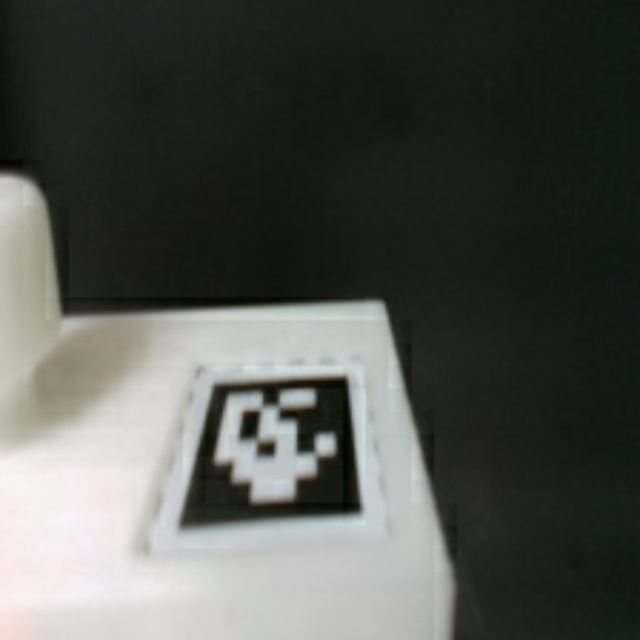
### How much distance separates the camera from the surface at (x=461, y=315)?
It's about 13.5 centimetres away.

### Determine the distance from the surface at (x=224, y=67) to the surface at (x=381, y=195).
Just about 4.7 centimetres.

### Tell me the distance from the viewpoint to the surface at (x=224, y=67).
It's about 12.0 centimetres away.

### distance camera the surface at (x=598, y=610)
Somewhere near 15.7 centimetres.

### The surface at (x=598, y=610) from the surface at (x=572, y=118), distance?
I'd say 9.8 centimetres.

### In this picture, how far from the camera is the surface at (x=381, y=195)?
The surface at (x=381, y=195) sits about 12.7 centimetres away.

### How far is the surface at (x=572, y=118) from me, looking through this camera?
Around 12.5 centimetres.

